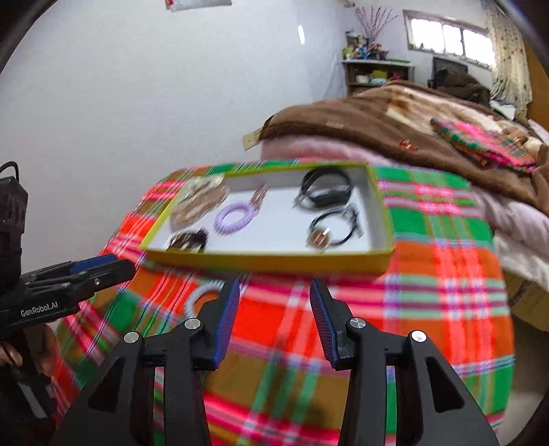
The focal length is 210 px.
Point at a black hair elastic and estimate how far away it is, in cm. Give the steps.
Location: (334, 197)
Edges: (302, 181), (351, 193)
Size in pixels = √((351 - 302)² + (193 - 181)²) = 50 px
Real size ≈ 6.2 cm
Distance from the camera = focal length · real size / size in pixels = 210 · 6.2 / 50 = 26.0 cm
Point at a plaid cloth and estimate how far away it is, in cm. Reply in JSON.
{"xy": [275, 390], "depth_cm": 12.3}
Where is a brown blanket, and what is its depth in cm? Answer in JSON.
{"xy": [386, 116], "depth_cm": 47.9}
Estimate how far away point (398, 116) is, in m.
0.495
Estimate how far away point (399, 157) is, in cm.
36.5
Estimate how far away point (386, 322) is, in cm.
14.0
